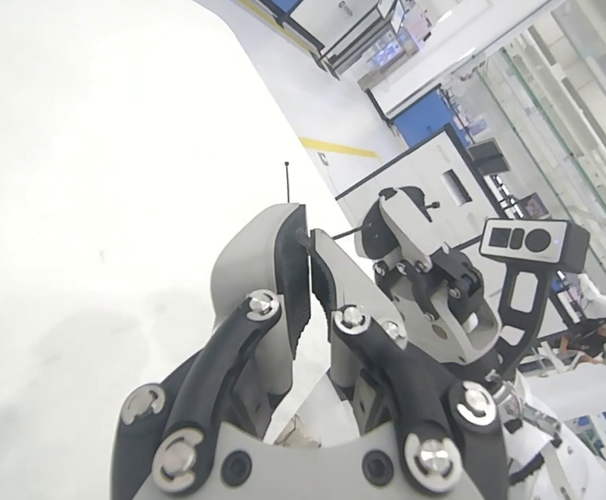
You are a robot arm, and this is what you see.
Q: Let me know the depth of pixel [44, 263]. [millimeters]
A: Seen from the camera, pixel [44, 263] lies at a depth of 196mm.
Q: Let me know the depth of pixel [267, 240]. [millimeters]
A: Seen from the camera, pixel [267, 240] lies at a depth of 107mm.
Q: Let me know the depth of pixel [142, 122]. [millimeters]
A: Seen from the camera, pixel [142, 122] lies at a depth of 301mm.
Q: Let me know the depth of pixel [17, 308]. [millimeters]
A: Seen from the camera, pixel [17, 308] lies at a depth of 179mm.
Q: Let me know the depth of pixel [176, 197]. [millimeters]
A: Seen from the camera, pixel [176, 197] lies at a depth of 303mm.
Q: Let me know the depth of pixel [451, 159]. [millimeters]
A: Seen from the camera, pixel [451, 159] lies at a depth of 1036mm.
